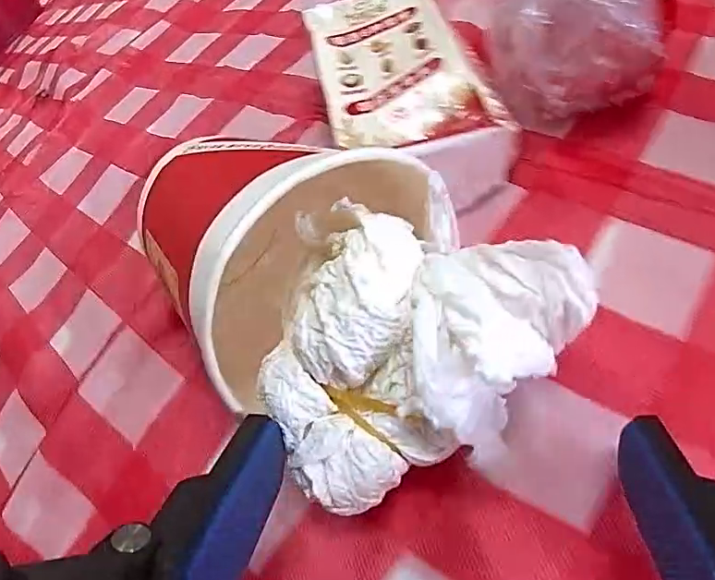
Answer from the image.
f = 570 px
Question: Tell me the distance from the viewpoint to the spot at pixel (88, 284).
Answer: About 9.1 inches

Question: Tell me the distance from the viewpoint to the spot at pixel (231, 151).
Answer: About 5.8 inches

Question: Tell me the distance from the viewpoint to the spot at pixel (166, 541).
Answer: About 3.1 inches

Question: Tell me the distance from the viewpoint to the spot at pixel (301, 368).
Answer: About 4.7 inches

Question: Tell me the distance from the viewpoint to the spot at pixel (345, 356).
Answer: About 4.5 inches

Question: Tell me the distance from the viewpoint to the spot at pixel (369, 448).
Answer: About 4.5 inches

